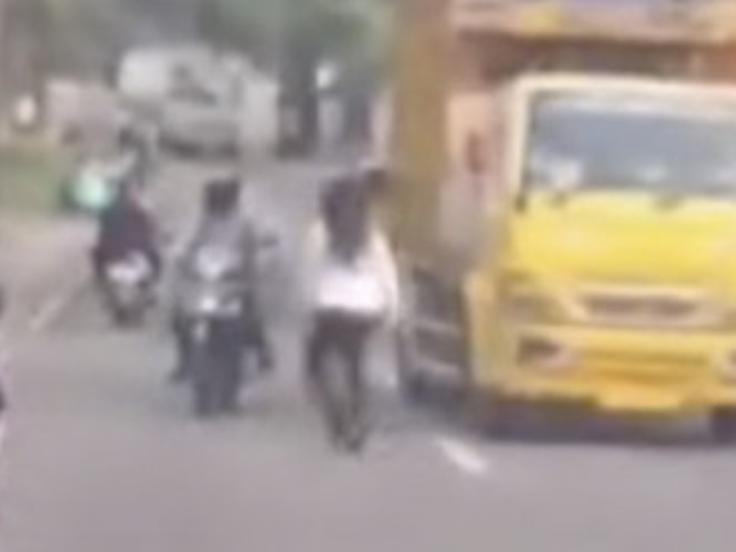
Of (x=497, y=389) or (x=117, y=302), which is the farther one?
(x=117, y=302)

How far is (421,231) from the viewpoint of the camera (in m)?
35.0

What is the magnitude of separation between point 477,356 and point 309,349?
4.26 ft

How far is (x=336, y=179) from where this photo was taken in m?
29.1

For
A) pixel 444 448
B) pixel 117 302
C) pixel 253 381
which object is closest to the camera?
pixel 444 448

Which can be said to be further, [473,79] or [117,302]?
[117,302]

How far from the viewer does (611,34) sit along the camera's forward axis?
32927 millimetres

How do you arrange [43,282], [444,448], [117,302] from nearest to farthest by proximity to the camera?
[444,448] → [117,302] → [43,282]

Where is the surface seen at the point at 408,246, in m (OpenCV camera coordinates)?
(0.30, -0.22, 36.04)

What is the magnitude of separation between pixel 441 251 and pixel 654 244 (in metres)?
3.39

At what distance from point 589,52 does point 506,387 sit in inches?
156

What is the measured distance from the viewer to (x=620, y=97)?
100ft

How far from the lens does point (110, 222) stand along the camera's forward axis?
4515 cm

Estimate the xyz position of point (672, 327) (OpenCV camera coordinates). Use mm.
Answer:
(1908, 323, 29949)

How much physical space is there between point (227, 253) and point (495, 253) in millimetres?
2653

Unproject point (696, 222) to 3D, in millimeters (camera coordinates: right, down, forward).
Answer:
(2057, -336, 29867)

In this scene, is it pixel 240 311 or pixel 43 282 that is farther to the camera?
pixel 43 282

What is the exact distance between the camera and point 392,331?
1381 inches

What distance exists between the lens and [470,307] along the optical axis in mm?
30832

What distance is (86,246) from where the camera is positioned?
208 feet

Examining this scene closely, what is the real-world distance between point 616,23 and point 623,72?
525 mm

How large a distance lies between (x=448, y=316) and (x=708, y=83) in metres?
2.40

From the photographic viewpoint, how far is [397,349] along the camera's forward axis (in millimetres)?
35672
